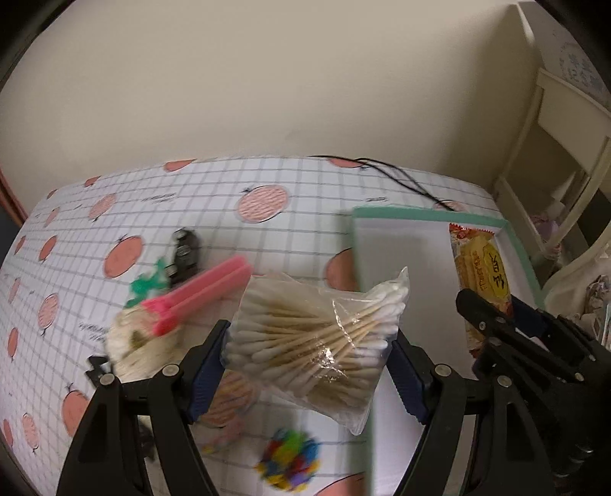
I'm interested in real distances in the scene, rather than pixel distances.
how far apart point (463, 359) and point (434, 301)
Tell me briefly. Roughly 65 millimetres in a straight line.
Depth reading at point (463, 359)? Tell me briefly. Point (463, 359) sits about 166 millimetres away.
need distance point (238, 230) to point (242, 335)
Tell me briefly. 185 millimetres or so.
